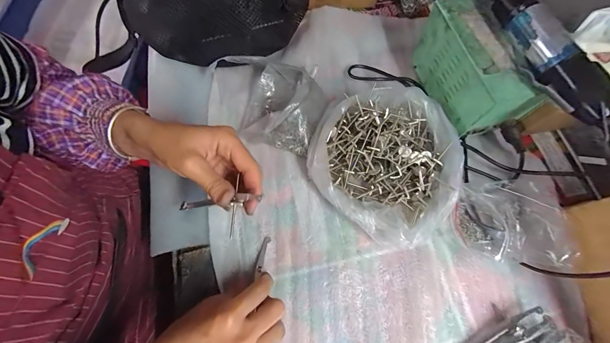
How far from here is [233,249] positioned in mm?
324

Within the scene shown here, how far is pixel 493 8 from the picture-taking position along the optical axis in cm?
33.2

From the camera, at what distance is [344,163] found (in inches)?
14.11

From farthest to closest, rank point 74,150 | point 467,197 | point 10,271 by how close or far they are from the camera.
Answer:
point 467,197 > point 74,150 > point 10,271

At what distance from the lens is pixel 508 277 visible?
0.32 metres

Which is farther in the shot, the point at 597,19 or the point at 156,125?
the point at 597,19

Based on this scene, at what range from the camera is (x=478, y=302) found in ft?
1.03

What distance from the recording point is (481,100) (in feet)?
1.02

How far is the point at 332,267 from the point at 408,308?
0.304 feet

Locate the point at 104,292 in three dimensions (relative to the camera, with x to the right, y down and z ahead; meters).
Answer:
(-0.240, 0.144, 0.337)

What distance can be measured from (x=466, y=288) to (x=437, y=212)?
0.09 metres

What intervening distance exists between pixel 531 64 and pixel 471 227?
190mm

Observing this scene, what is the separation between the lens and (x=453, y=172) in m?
0.32

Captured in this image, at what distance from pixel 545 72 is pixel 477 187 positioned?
0.14 meters

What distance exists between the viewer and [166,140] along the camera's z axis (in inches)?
10.15

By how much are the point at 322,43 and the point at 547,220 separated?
14.32 inches

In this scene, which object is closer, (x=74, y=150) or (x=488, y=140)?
(x=74, y=150)

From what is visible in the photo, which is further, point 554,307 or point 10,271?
point 554,307

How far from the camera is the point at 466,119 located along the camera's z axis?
345 mm

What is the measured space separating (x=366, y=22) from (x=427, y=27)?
0.11 meters

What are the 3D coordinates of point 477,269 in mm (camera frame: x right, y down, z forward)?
(199, 113, 325)

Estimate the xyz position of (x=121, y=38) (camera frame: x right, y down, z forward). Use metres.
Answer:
(-0.378, -0.273, 0.579)

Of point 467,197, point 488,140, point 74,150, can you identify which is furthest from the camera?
point 488,140
